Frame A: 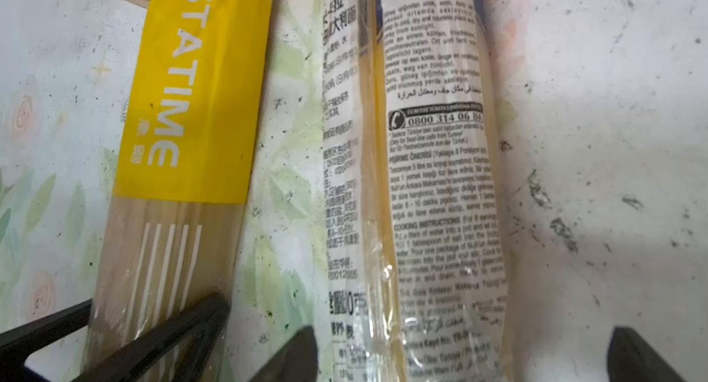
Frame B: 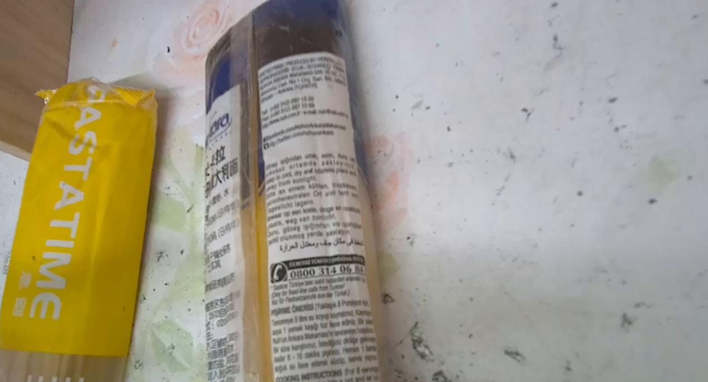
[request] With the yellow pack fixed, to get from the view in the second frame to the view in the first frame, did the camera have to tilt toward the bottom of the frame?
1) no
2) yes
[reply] 2
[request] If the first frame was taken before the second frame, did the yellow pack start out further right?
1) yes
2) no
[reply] 1
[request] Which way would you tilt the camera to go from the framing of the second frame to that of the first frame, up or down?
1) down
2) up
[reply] 1
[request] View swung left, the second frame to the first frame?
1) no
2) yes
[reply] 2
